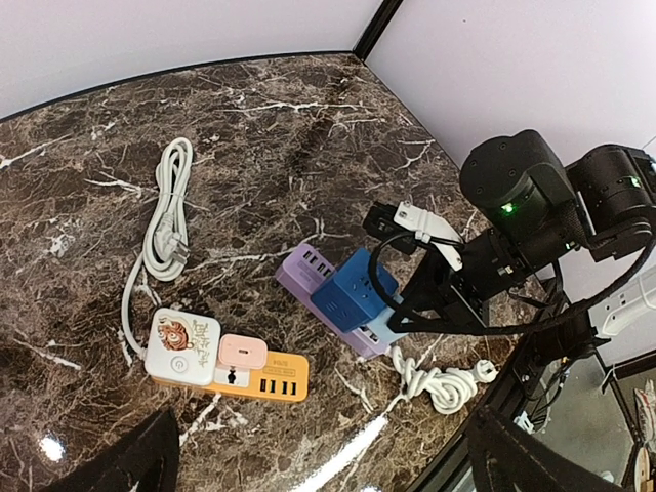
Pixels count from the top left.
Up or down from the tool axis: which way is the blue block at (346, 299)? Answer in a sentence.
The gripper should go down.
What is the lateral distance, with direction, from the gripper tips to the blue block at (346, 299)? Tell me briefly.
2.3 cm to the right.
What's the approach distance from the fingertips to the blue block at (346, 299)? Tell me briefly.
Looks like 22.9 cm.
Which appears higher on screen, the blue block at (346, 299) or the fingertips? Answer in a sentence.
The blue block at (346, 299) is higher in the picture.
